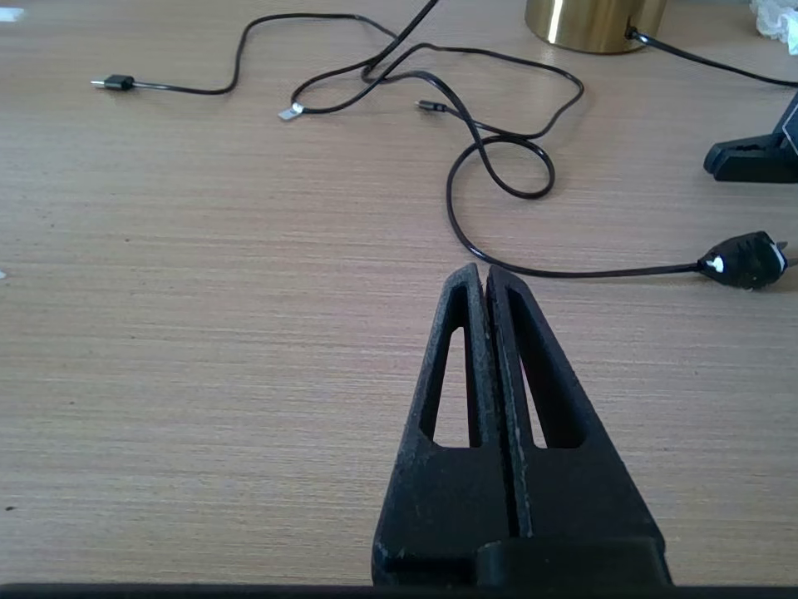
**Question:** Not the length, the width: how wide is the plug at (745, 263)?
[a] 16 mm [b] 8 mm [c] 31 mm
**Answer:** [c]

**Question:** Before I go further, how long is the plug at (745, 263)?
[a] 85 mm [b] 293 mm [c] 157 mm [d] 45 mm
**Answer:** [d]

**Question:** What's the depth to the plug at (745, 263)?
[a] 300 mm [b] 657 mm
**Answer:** [a]

